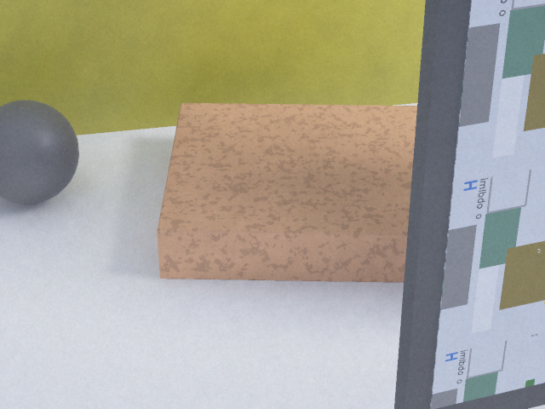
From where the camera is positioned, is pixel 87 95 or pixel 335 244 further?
pixel 87 95

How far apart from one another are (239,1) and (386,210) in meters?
0.170

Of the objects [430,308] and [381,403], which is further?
[381,403]

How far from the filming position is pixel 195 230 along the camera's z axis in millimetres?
585

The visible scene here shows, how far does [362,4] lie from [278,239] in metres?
0.189

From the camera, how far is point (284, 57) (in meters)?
0.717

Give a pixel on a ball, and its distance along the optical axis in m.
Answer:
(35,152), 0.623 m

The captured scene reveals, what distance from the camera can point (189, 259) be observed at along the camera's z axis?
0.594 m

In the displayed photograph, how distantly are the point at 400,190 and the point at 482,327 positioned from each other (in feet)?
0.806

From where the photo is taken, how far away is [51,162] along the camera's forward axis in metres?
0.628

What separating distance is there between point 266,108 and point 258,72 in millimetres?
42

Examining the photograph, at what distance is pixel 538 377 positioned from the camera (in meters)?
0.394

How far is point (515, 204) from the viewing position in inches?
13.73

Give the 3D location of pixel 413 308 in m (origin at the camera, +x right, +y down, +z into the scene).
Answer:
(0.043, 0.031, 0.359)

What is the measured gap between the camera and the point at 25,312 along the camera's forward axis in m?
0.581

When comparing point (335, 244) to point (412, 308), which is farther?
point (335, 244)

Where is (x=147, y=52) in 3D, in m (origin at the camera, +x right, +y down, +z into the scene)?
(-0.073, -0.089, 0.698)

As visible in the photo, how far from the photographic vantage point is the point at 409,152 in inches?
25.38
